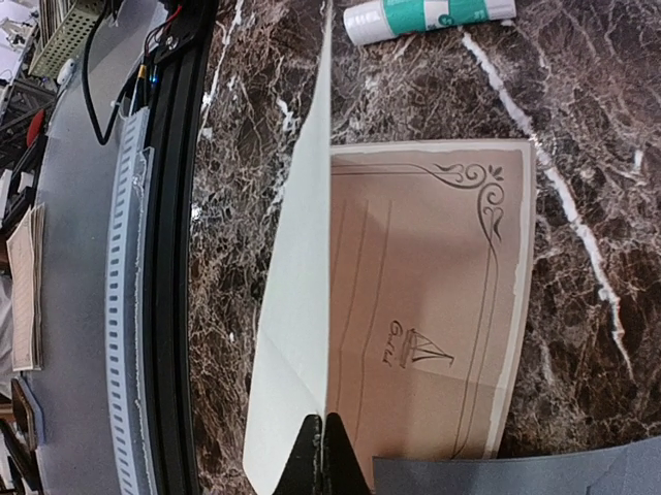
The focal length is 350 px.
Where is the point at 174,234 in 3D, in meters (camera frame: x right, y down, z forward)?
(-0.106, -0.010, 0.240)

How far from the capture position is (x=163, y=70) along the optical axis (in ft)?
0.979

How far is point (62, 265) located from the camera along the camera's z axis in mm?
362

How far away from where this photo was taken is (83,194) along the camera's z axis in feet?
1.156

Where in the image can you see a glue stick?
[429,15]

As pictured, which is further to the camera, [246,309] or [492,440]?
[246,309]

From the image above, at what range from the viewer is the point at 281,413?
0.163 meters

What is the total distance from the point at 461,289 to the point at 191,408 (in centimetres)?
18.4

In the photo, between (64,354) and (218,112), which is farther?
(64,354)

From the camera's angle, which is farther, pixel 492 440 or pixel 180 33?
pixel 180 33

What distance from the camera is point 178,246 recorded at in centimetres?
23.6

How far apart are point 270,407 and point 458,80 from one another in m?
0.189

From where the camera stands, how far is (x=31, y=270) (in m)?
0.418

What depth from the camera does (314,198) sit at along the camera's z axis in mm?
177

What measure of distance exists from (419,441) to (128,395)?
235 mm

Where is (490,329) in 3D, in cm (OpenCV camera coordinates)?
(6.8, 3.3, 12.9)

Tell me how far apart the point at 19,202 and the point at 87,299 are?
418 mm

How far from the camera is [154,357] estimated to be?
23.7 cm

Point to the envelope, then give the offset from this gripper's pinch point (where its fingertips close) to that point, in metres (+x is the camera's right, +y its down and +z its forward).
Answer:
(516, 474), offset (0.077, 0.037, 0.011)

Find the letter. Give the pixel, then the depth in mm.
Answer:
(413,309), 147 mm
